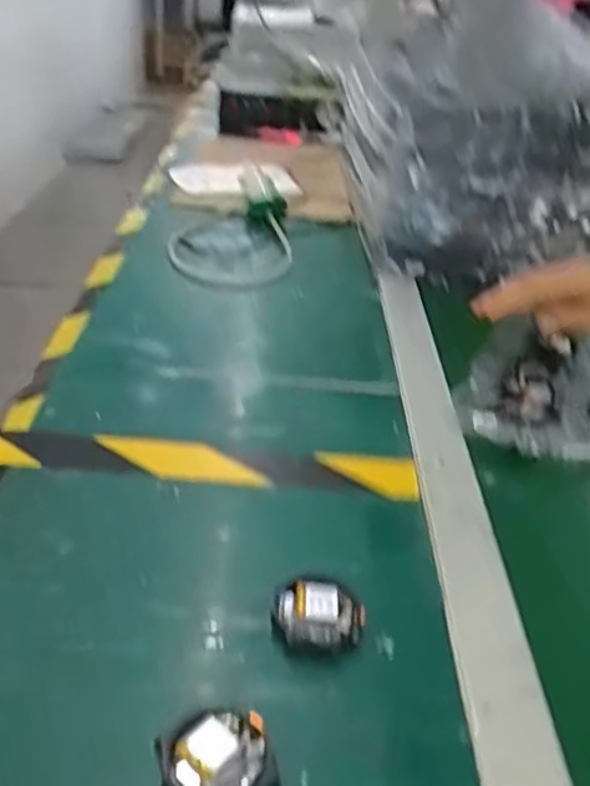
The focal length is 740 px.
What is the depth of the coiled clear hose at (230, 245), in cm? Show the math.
Edges: (170, 265), (288, 238)
Actual size ~ 14.0 cm
Size in pixels = sqrt((288 - 170)**2 + (265 - 238)**2) = 121 px
Depth = focal length * actual size / size in pixels = 740 * 14.0 / 121 = 85.6 cm
